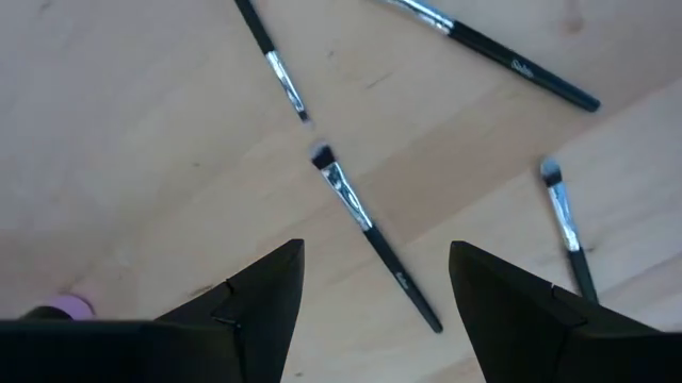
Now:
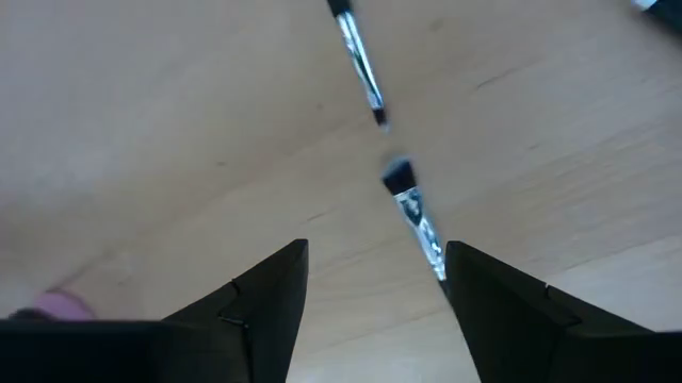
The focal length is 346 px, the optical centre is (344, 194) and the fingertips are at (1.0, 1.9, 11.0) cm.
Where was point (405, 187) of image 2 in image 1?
[327, 163]
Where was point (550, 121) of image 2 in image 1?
[416, 106]
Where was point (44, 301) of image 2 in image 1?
[56, 301]
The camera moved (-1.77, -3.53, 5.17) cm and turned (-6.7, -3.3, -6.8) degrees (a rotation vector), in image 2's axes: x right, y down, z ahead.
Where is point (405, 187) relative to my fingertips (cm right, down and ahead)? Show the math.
Match in image 1: (327, 163)
Lens distortion: small
Corrected for the turn = (327, 163) rotated by (6.7, 3.3, 6.8) degrees = (353, 121)
Shift in y = 121 − 187 = -66 px
Pixels from centre = 121 − 194 = -73 px
Depth = (focal length × move down − pixels from centre × move ahead) ÷ shift = (346 × (-3.53) − (-73) × 5.17) ÷ (-66) = (-1221.38 − (-377.41)) ÷ (-66) = -843.97 ÷ (-66) = 12.8 cm
Right of the camera = (x − centre x) × depth ÷ focal length = (405 − 344) × 12.8 ÷ 346 = 2.3 cm
Down from the camera = (y − centre y) × depth ÷ focal length = (187 − 194) × 12.8 ÷ 346 = -0.3 cm
From the fingertips = (right, down, depth) − fingertips = (2.3, -0.3, 12.8) − (1.0, 1.9, 11.0) = (1.3, -2.2, 1.8) cm
Is that point where the fingertips would close? no
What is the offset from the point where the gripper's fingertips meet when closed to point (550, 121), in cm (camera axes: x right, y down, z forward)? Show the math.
Match in image 1: (416, 106)
Lens distortion: small
Corrected for the turn = (416, 106) rotated by (6.7, 3.3, 6.8) degrees = (453, 71)
Shift in x = 453 − 550 = -97 px
Pixels from centre = 453 − 344 = 109 px
Depth = (focal length × move right − pixels from centre × move ahead) ÷ shift = (346 × (-1.77) − 109 × 5.17) ÷ (-97) = (-612.42 − 563.53) ÷ (-97) = -1175.95 ÷ (-97) = 12.1 cm
Right of the camera = (x − centre x) × depth ÷ focal length = (550 − 344) × 12.1 ÷ 346 = 7.2 cm
Down from the camera = (y − centre y) × depth ÷ focal length = (121 − 194) × 12.1 ÷ 346 = -2.6 cm
From the fingertips = (right, down, depth) − fingertips = (7.2, -2.6, 12.1) − (1.0, 1.9, 11.0) = (6.2, -4.5, 1.1) cm
Is that point where the fingertips would close? no
